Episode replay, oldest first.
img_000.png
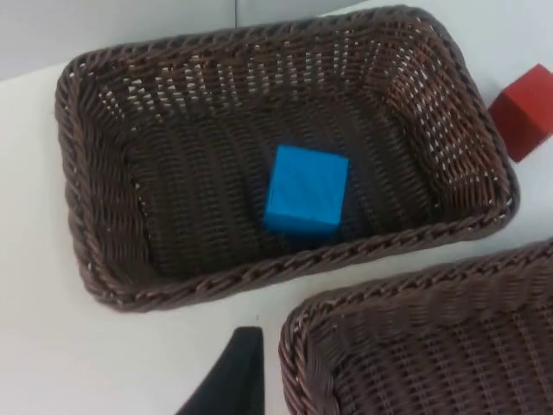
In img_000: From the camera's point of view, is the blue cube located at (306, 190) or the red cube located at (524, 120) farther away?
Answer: the red cube
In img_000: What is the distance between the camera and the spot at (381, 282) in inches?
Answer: 13.2 in
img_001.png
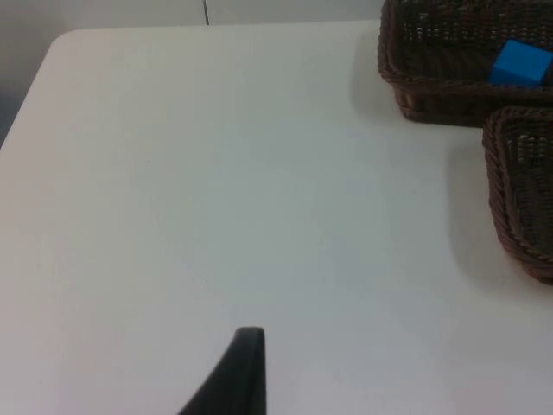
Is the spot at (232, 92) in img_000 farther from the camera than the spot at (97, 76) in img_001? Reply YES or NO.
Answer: NO
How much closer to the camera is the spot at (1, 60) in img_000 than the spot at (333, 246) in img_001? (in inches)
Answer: 2.8 in
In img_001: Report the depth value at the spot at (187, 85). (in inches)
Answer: 25.9 in
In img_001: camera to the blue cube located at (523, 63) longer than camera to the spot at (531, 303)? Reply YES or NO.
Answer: YES
